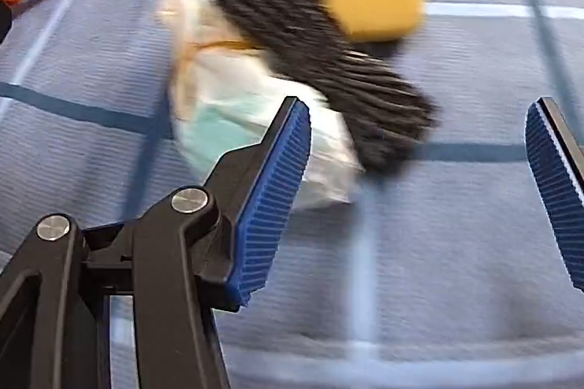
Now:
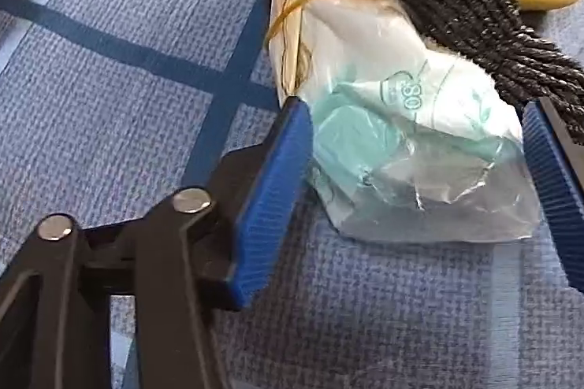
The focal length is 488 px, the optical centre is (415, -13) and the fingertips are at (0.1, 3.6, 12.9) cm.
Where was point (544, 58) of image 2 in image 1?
[366, 74]
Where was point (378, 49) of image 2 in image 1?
[235, 80]
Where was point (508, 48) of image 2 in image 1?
[338, 69]
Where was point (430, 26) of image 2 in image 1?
[282, 61]
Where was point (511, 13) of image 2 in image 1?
[339, 43]
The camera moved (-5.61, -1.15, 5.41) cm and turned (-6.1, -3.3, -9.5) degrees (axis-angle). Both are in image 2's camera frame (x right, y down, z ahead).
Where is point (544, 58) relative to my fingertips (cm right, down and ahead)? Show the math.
Match in image 1: (366, 74)
Lens distortion: small
Corrected for the turn = (366, 74) rotated by (6.1, 3.3, 9.5) degrees = (385, 14)
Parallax in x = 385 - 544 = -159 px
Pixels from centre = 385 - 415 = -30 px
Depth = (focal length * move right - pixels from centre * move ahead) / parallax = (488 * (-5.61) - (-30) * 5.41) / (-159) = (-2737.68 - (-162.3)) / (-159) = -2575.38 / (-159) = 16.2 cm
Right of the camera = (x - centre x) * depth / focal length = (544 - 415) * 16.2 / 488 = 4.3 cm
Down from the camera = (y - centre y) * depth / focal length = (58 - (-13)) * 16.2 / 488 = 2.4 cm
Offset = (right, down, depth) - fingertips = (4.3, 2.4, 16.2) - (0.1, 3.6, 12.9) = (4.2, -1.2, 3.3) cm
Between the fingers? no
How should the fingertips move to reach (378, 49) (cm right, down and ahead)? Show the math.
Match in image 1: (235, 80)
Lens distortion: too large to triangulate
Estimated depth: about 13.6 cm
Right of the camera = (x - centre x) * depth / focal length = (378 - 415) * 13.6 / 488 = -1.0 cm
Down from the camera = (y - centre y) * depth / focal length = (49 - (-13)) * 13.6 / 488 = 1.7 cm
Offset = (right, down, depth) - fingertips = (-1.0, 1.7, 13.6) - (0.1, 3.6, 12.9) = (-1.1, -1.9, 0.7) cm
Between the fingers? maybe
